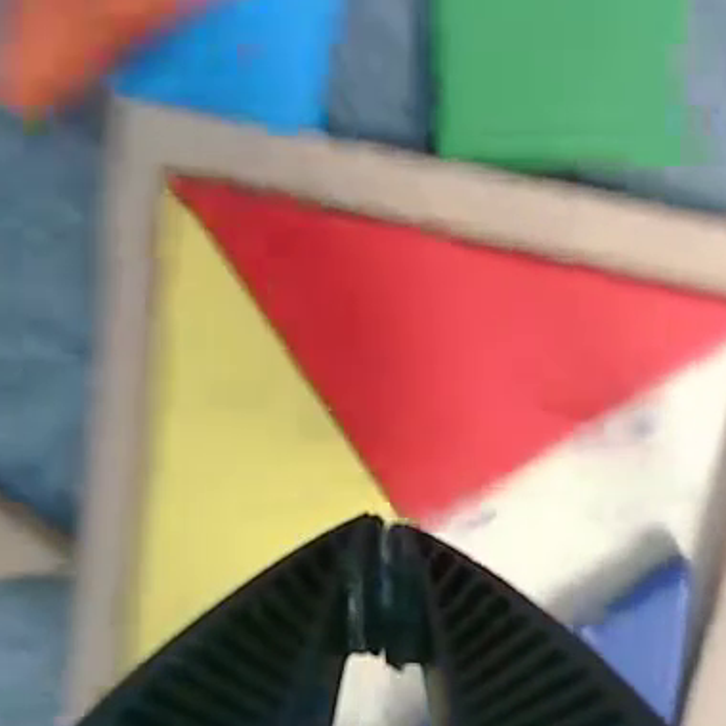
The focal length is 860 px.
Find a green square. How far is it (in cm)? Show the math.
Location: (560, 35)
Opposite edges: (432, 45), (681, 45)
Span in pixels = 681 − 432 = 249 px
Real span ≈ 3.6 cm
Distance from the camera = focal length × real span ÷ span in pixels = 860 × 3.6 ÷ 249 = 12.4 cm
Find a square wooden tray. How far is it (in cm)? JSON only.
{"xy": [480, 203], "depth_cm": 13.4}
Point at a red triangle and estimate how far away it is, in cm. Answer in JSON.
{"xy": [459, 360], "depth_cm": 13.9}
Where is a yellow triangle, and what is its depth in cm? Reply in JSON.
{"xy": [220, 469], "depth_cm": 15.1}
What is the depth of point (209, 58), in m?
0.135
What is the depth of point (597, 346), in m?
0.135
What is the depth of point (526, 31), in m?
0.126
